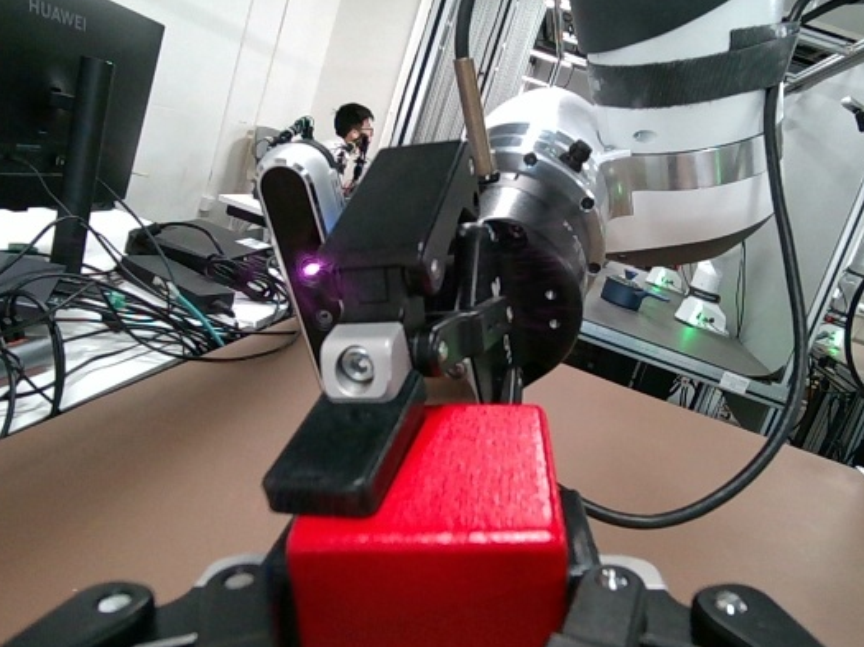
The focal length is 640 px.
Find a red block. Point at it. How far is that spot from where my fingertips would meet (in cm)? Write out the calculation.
Where the fingertips would meet: pixel (442, 523), depth ≈ 16.4 cm
Red block: pixel (450, 578), depth ≈ 11.0 cm
Forward = object depth - fingertip depth = 11.0 - 16.4 = -5.4 cm
Right of the fingertips ≈ 0.5 cm
Down from the fingertips ≈ -1.1 cm
Straight-line distance = √(forward² + right² + down²) = √((-5.4)² + 0.5² + (-1.1)²) = 5.5 cm
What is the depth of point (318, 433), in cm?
13.5
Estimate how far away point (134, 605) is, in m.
0.11
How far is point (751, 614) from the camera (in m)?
0.10
